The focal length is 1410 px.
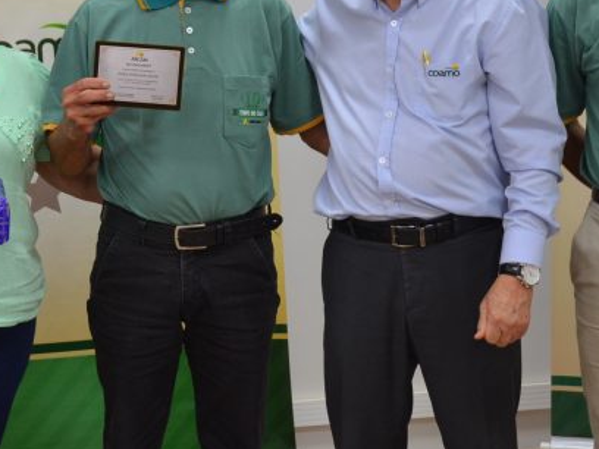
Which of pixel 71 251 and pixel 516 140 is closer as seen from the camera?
pixel 516 140

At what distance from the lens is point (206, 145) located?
306 centimetres

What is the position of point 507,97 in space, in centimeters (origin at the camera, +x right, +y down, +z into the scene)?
(42, -26, 295)

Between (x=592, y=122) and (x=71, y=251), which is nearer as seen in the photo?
(x=592, y=122)

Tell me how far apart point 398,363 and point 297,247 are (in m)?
1.92

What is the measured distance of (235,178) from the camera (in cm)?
308

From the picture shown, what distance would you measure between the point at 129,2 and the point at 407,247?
0.81 m

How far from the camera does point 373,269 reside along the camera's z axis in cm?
298

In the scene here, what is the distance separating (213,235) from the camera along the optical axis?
120 inches

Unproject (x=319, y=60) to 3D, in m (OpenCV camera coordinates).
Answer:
(0.04, -0.36, 3.12)

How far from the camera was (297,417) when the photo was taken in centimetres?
492

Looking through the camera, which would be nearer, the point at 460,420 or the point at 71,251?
the point at 460,420

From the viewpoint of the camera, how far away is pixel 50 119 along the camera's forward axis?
10.0ft

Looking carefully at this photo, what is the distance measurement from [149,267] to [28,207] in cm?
29

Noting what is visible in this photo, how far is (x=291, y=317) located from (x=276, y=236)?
2.30 ft

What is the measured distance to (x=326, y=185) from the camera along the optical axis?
10.1ft

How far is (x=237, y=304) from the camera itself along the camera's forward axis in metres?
3.10

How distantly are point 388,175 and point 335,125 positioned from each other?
0.63 ft

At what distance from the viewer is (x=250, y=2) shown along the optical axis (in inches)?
123

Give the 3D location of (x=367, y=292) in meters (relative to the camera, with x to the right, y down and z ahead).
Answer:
(0.14, 0.14, 2.99)

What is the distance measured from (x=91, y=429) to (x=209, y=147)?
1452mm
